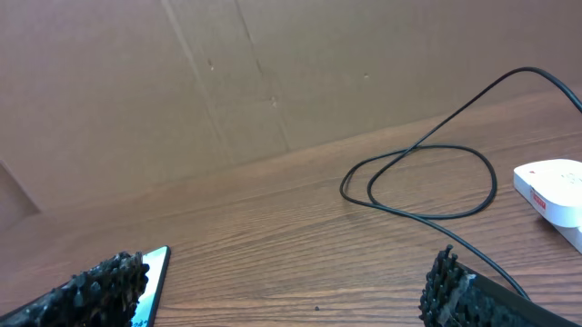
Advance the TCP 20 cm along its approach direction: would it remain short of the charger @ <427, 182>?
yes
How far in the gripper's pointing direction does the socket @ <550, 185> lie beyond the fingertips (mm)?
165
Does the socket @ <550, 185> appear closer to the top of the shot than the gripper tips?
yes
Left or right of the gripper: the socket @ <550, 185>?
right
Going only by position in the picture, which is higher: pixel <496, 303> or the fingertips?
the fingertips
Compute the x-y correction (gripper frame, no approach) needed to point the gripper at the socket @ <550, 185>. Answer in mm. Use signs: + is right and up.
240, -60
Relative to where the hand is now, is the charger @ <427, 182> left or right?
right
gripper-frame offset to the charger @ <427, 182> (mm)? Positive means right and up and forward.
190, -122, 287
